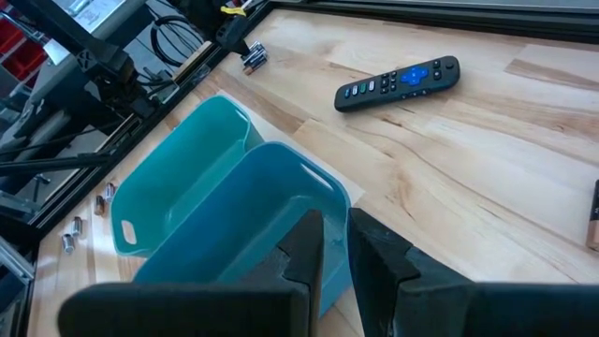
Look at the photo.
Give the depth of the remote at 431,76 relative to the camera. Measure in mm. I'd say 318 millimetres.
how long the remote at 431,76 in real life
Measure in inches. 5.4 inches, roughly.
